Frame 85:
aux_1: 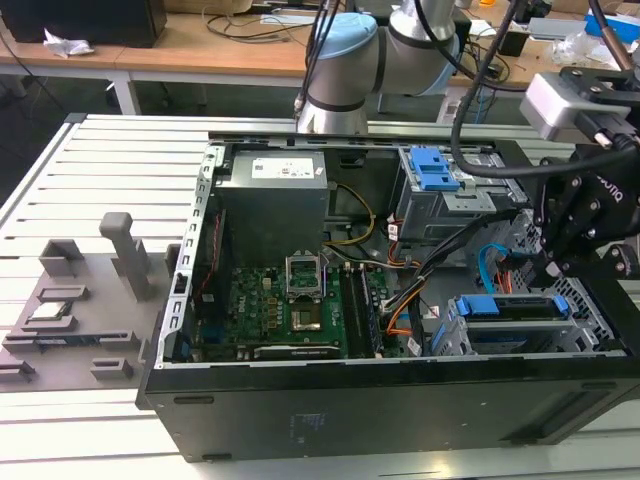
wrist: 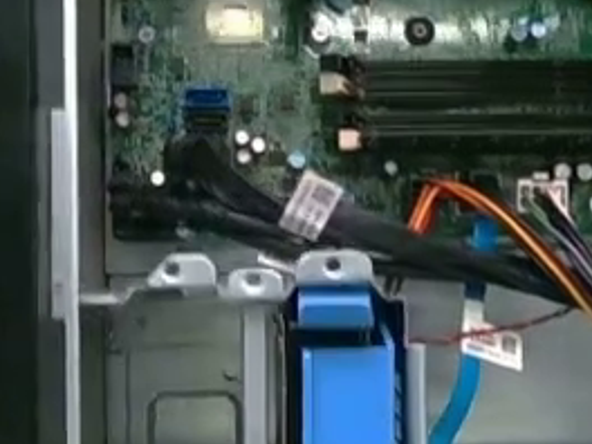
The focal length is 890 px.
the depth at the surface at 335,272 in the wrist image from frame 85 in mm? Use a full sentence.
The distance from the camera to the surface at 335,272 in the wrist image from frame 85 is 201 mm.
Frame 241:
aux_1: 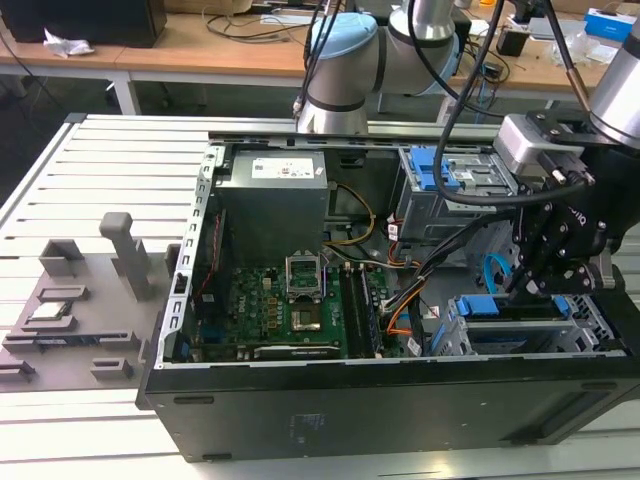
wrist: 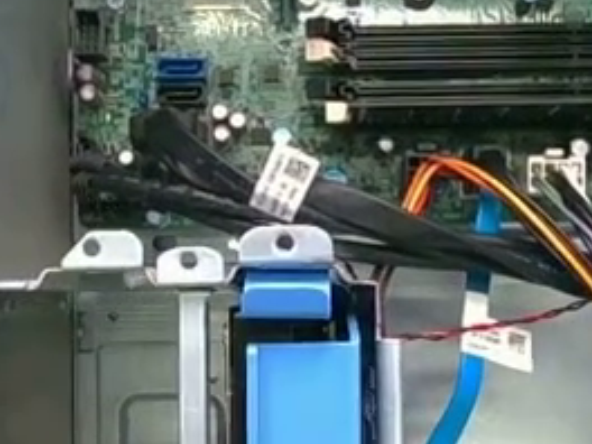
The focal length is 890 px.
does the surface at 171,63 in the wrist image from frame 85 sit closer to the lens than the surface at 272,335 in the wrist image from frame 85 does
no
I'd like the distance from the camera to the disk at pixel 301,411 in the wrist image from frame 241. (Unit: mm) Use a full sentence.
The z-distance from the camera to the disk at pixel 301,411 in the wrist image from frame 241 is 164 mm.
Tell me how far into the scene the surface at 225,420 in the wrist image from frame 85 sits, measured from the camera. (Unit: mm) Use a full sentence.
The depth at the surface at 225,420 in the wrist image from frame 85 is 352 mm.
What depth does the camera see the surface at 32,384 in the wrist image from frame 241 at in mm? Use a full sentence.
From the look of it, the surface at 32,384 in the wrist image from frame 241 is 268 mm from the camera.
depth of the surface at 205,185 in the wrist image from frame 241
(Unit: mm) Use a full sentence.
The range from the camera to the surface at 205,185 in the wrist image from frame 241 is 259 mm.
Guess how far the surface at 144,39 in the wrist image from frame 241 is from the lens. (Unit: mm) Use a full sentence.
Seen from the camera, the surface at 144,39 in the wrist image from frame 241 lies at a depth of 314 mm.
